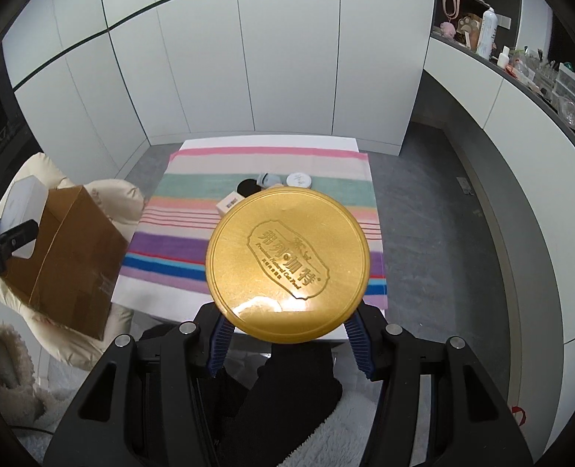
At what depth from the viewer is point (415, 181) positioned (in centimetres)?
114.0

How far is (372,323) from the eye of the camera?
0.082 metres

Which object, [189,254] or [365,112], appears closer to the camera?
[189,254]

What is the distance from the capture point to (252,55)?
88.5 centimetres

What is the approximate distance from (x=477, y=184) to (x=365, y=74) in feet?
3.244

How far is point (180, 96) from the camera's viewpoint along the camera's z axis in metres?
1.116

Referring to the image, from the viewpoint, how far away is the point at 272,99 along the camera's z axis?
1102 millimetres

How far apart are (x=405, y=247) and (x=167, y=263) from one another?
920 mm

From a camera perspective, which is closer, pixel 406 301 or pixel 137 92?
pixel 406 301

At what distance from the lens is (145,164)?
4.389ft

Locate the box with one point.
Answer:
(65, 259)

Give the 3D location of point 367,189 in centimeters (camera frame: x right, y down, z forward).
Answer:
(18.7, -10.3, 50.8)

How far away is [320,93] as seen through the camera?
1032 millimetres

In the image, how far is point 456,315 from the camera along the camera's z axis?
0.731m

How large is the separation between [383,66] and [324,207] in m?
1.177

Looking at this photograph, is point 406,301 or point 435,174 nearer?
point 406,301

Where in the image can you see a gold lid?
(287, 267)

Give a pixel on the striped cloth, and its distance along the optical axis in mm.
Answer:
(188, 218), 479 mm

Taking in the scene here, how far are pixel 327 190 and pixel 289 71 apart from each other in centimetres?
84.5

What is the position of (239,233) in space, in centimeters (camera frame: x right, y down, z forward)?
(-1.7, 0.0, 8.3)
